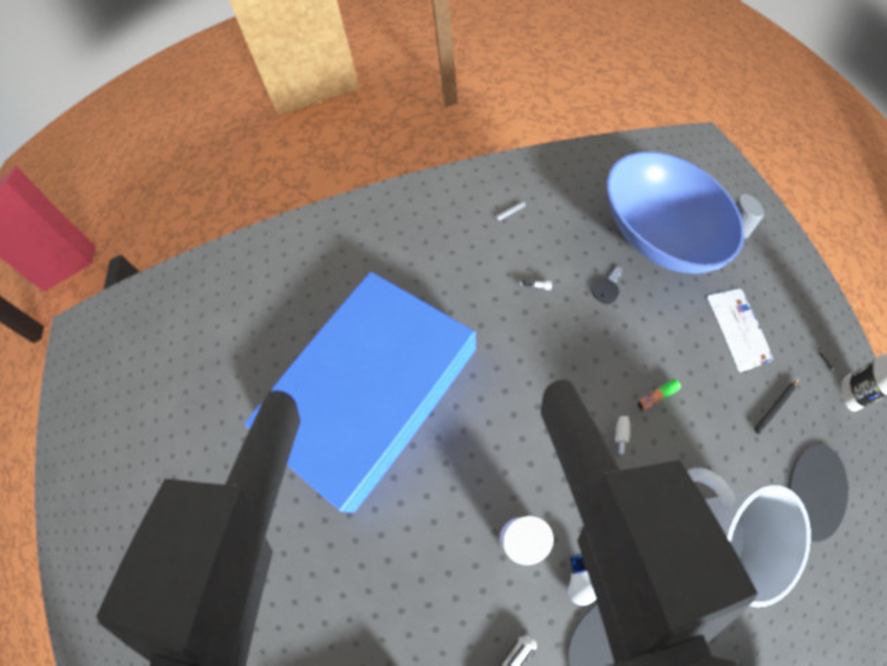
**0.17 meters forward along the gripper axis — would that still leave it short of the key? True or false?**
True.

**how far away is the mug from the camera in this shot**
Approximately 0.217 meters.

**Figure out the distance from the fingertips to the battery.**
Approximately 0.278 meters.

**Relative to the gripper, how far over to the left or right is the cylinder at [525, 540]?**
Right 0.075 meters.

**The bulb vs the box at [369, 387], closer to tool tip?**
The box.

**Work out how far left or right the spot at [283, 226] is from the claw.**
Left 0.154 meters.

